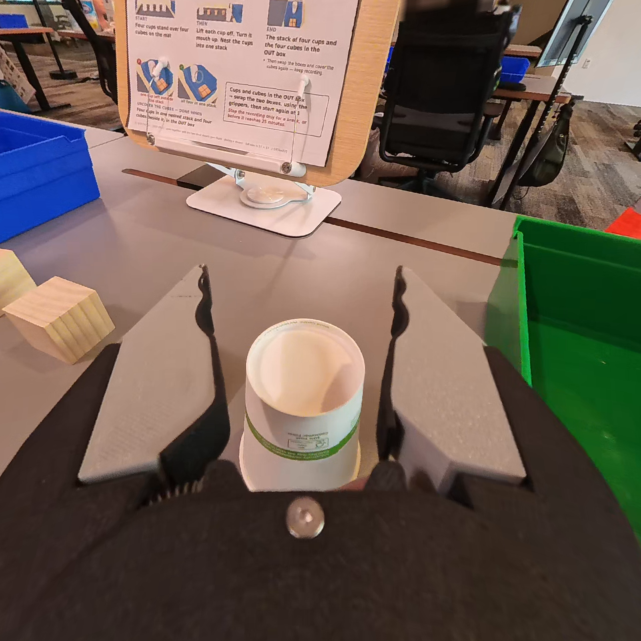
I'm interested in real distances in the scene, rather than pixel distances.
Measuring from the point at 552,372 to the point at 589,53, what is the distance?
6.977 metres

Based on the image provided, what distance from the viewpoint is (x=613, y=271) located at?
0.319 metres

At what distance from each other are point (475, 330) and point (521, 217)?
0.120 meters

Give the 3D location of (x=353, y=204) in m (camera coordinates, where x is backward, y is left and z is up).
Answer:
(-0.533, -0.053, 0.199)

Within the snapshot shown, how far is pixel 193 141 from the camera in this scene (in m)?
0.376

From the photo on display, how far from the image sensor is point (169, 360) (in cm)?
8.2

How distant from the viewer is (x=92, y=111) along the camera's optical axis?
339.6 centimetres

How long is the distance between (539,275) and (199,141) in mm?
416

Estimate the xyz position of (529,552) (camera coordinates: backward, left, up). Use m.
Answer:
(-0.054, -0.032, -0.035)

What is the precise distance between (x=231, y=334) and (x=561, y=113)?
2.239m

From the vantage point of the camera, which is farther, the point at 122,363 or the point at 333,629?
the point at 122,363

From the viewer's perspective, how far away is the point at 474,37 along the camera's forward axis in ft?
4.258

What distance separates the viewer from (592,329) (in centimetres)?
35.8

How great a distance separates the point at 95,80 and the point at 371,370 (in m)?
6.537

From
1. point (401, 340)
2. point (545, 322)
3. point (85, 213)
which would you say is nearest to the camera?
point (401, 340)

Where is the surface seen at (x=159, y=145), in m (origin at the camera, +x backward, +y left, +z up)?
(-0.378, 0.204, 0.222)

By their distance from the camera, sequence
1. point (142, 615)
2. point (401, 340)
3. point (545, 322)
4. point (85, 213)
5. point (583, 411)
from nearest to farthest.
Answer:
point (142, 615), point (401, 340), point (583, 411), point (545, 322), point (85, 213)

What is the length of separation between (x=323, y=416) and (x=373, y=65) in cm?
33.7

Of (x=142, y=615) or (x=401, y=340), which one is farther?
(x=401, y=340)

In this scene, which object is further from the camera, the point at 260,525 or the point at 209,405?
the point at 209,405

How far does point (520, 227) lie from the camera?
12.69 inches

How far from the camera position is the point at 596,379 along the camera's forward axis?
315mm

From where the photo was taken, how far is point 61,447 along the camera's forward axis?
0.062m
